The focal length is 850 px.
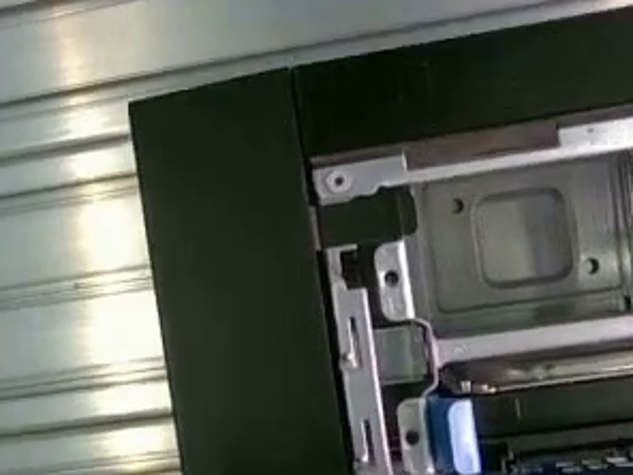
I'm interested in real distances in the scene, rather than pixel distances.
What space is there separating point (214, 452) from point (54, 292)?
0.201 metres

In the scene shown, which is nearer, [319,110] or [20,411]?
[319,110]

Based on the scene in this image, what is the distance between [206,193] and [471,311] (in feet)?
0.613

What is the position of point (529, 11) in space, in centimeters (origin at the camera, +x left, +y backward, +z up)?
(-8.3, -35.7, 8.8)

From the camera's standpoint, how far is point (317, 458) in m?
0.176

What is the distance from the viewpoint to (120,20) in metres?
0.363

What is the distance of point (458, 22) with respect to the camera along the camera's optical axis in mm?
358

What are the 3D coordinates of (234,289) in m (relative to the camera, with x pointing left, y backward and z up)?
(0.018, -0.179, -0.011)

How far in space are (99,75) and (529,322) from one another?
204 millimetres

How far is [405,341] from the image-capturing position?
197mm

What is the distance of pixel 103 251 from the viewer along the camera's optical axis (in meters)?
0.356

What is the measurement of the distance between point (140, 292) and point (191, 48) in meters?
0.104

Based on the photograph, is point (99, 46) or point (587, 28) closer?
point (587, 28)

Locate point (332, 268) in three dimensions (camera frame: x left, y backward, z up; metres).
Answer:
(-0.003, -0.184, -0.007)

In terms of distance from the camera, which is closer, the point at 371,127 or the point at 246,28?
the point at 371,127

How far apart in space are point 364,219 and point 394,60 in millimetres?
33

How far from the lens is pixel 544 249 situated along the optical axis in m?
0.345

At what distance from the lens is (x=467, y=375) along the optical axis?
7.99 inches

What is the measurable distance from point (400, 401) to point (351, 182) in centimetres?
5.1

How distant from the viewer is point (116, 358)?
352 mm

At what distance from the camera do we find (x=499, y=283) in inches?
13.54
